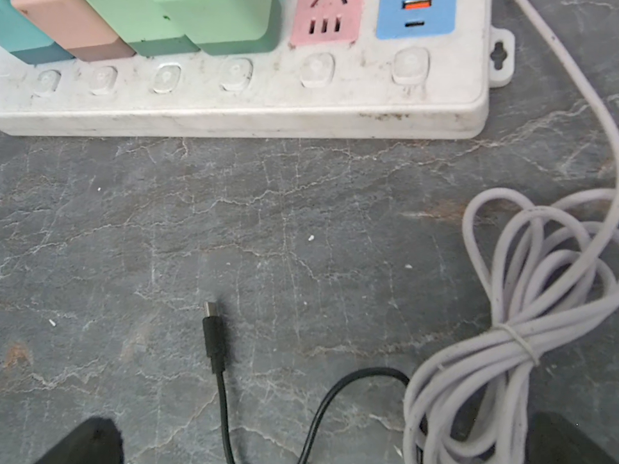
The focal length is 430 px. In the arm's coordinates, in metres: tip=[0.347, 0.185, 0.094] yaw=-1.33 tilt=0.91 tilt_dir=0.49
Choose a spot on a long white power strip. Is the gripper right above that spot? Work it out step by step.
Long white power strip: pixel (239, 100)
Going straight down, the gripper lands at: (389, 418)
Offset right in the image ≈ -0.059 m
Offset up in the image ≈ 0.126 m
Image right, in the arm's axes = (cos(yaw), sin(yaw)) = (cos(-1.33), sin(-1.33)) = (0.238, -0.971)
Image up, in the arm's axes = (-sin(yaw), cos(yaw)) = (0.971, 0.238)
Move = offset right × image right + offset up × image up = -0.059 × (0.238, -0.971) + 0.126 × (0.971, 0.238) = (0.108, 0.087) m
Goal = tip + move = (0.347, 0.185) + (0.108, 0.087) = (0.455, 0.272) m
Distance to move = √(0.108² + 0.087²) = 0.139 m
Lined up (within 0.02 m)? 0.139 ≥ 0.02, so no
